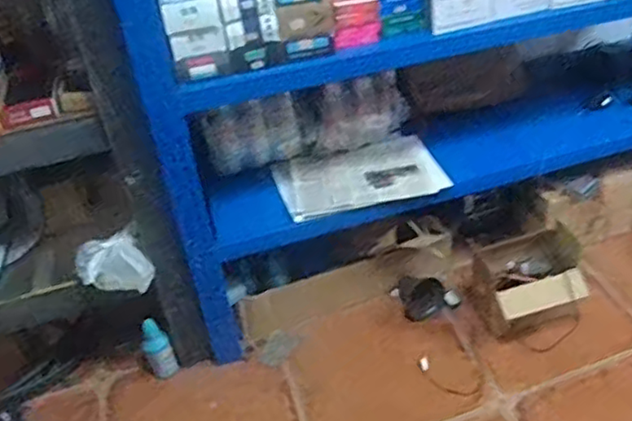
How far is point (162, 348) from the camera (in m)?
1.73
